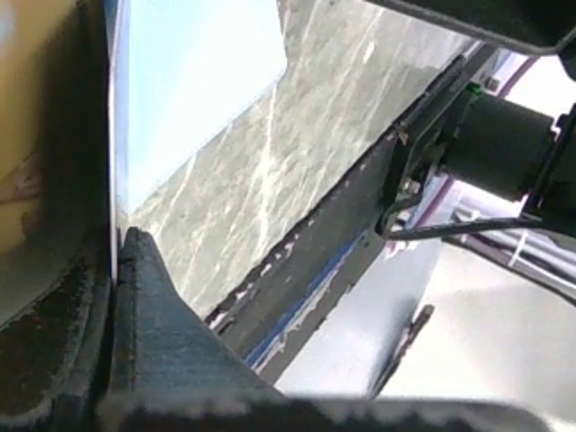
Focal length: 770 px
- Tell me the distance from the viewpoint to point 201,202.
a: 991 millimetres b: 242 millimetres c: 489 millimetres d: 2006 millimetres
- b: 242 millimetres
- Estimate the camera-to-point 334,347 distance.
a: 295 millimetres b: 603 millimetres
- b: 603 millimetres
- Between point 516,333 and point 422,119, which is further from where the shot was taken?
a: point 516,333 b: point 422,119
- a: point 516,333
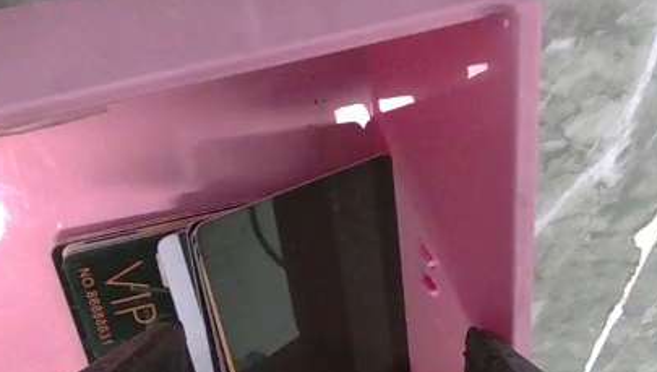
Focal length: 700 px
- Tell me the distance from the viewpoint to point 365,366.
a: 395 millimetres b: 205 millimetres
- b: 205 millimetres
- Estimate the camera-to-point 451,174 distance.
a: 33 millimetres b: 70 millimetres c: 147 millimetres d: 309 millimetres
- c: 147 millimetres
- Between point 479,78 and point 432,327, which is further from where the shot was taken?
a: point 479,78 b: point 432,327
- b: point 432,327
